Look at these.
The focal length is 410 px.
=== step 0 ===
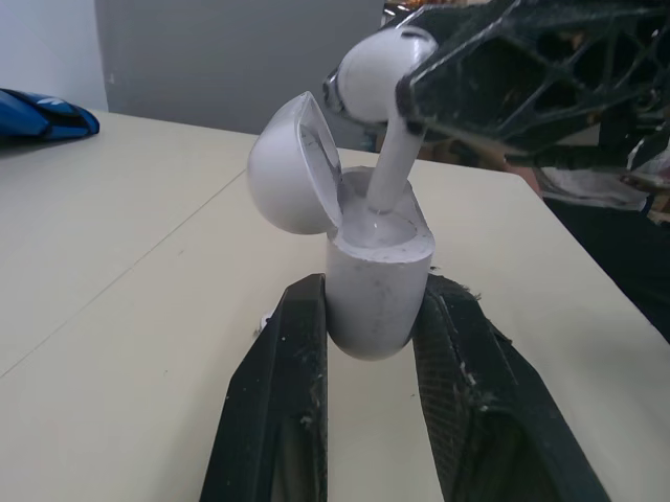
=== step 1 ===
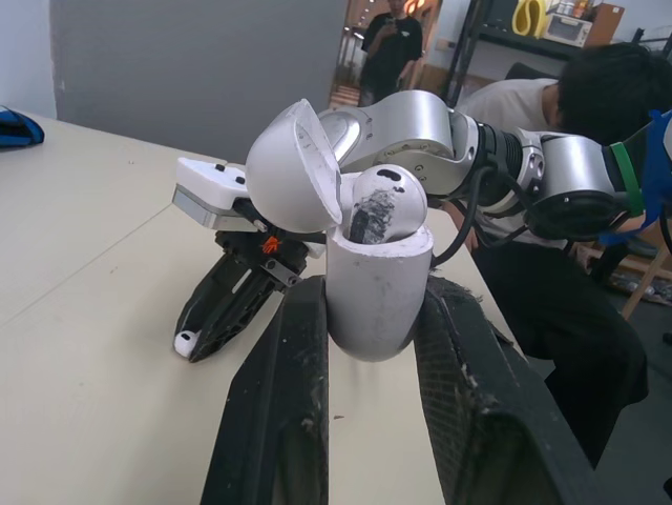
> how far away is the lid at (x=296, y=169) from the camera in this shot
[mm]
85 millimeters
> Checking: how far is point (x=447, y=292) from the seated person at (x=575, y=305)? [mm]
1050 millimeters
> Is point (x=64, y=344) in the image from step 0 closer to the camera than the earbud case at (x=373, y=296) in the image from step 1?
no
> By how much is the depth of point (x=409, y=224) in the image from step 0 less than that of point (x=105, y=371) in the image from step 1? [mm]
162 millimeters
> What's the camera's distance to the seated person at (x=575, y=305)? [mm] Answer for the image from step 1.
968 millimeters
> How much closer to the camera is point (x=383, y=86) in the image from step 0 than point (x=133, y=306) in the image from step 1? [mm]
229 millimeters
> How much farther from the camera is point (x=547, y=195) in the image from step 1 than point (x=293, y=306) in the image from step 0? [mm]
220 millimeters
